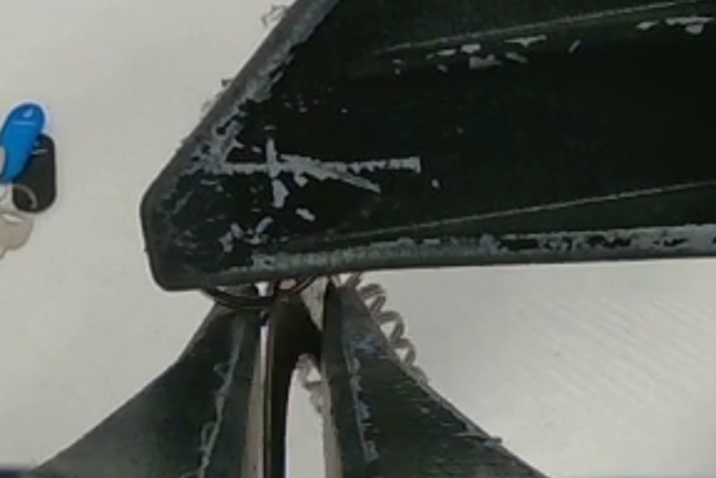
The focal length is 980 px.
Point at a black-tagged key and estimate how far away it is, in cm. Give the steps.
Pixel: (33, 190)
Edge pixels: (23, 209), (54, 158)
Apparent span = √((54 - 23)² + (209 - 158)²) = 60 px
Actual span ≈ 3.0 cm
Depth = focal length · actual span / apparent span = 980 · 3.0 / 60 = 49.0 cm
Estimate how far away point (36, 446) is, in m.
0.411
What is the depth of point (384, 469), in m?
0.079
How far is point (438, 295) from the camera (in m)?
0.447
